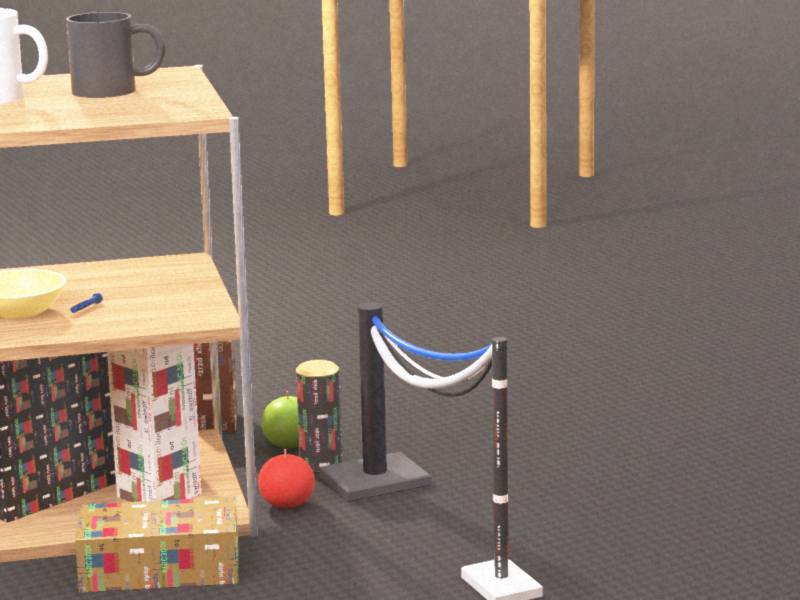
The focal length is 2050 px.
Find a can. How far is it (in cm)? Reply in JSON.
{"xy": [319, 413], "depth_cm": 252.8}
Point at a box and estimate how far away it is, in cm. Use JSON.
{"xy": [155, 423], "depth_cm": 238.4}
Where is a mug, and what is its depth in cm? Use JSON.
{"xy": [12, 56], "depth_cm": 233.9}
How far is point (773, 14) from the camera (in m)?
5.689
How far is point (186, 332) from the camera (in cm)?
229.3
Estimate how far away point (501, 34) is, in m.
5.489
